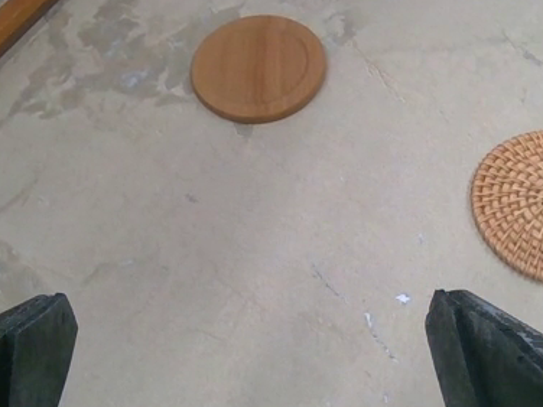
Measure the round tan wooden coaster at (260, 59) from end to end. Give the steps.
True size ≈ 9.0 cm
Opposite edges: (191, 69), (325, 69)
Apparent size = 325 - 191 = 134 px
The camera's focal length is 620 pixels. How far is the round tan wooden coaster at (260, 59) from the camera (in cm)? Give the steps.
Distance = focal length * true size / apparent size = 620 * 9.0 / 134 = 41.6 cm
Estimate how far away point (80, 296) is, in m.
0.347
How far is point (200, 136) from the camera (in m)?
0.393
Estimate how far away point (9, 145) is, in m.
0.405
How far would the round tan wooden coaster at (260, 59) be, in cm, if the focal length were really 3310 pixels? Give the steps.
Distance = focal length * true size / apparent size = 3310 * 9.0 / 134 = 222.3 cm
